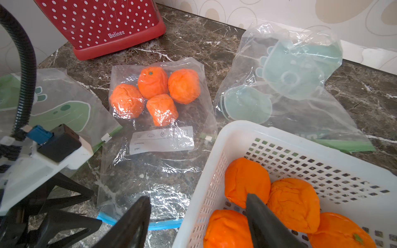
The remaining forward travel before the fingers are even with the white basket at (x=279, y=136) is 0.102 m.
To reach the white basket at (x=279, y=136), the hand has to go right.
